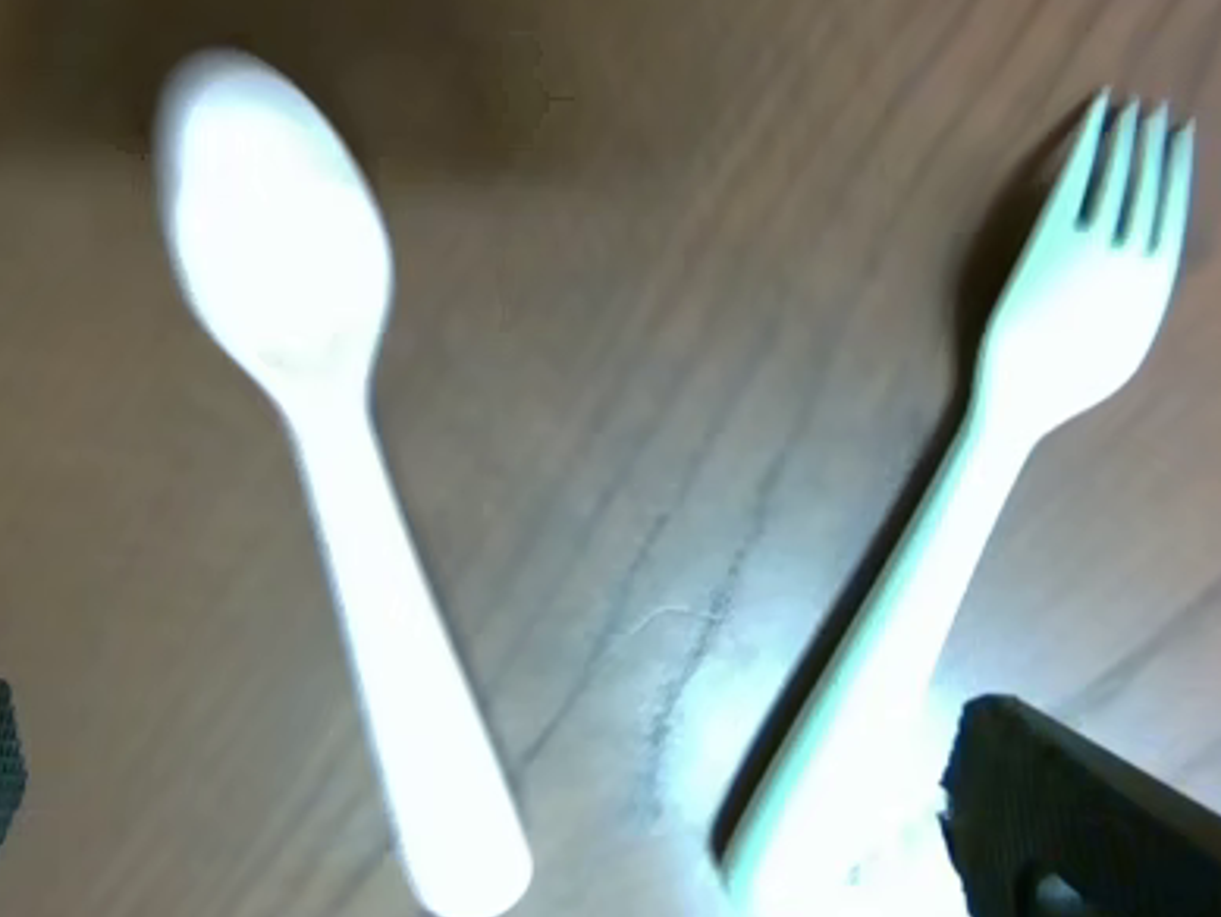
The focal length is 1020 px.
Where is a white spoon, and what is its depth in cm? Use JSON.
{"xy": [271, 218], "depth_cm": 17.0}
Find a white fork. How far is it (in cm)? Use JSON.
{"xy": [1081, 306], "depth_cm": 16.4}
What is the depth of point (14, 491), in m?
0.184
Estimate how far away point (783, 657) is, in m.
0.188
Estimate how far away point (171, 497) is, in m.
0.184
